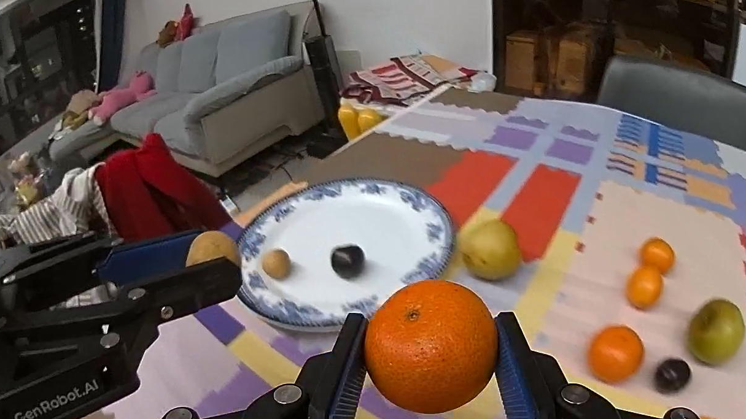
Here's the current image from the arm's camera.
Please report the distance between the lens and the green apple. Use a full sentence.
From where the picture was taken, the green apple is about 7.9 inches away.
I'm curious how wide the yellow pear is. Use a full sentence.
The physical width of the yellow pear comes out to 1.9 inches.
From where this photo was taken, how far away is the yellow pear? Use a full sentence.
In this image, the depth of the yellow pear is roughly 11.4 inches.
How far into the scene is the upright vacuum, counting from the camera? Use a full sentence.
The distance between the lens and the upright vacuum is 68.2 inches.
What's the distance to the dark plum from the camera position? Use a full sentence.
The range from the camera to the dark plum is 7.8 inches.
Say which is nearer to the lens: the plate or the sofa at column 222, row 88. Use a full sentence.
Out of the plate and the sofa, closest to the camera is the plate.
